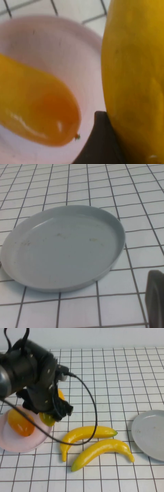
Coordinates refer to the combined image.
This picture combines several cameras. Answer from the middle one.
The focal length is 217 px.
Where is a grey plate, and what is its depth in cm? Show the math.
Position in the image: (64, 246)
Endpoints: (1, 248), (123, 248)
Size in the image = 123 − 1 = 122 px
Actual size ≈ 19.6 cm
Depth = focal length × actual size ÷ size in the image = 217 × 19.6 ÷ 122 = 34.9 cm
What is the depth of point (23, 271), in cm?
33.6
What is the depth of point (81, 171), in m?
0.62
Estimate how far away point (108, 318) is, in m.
0.27
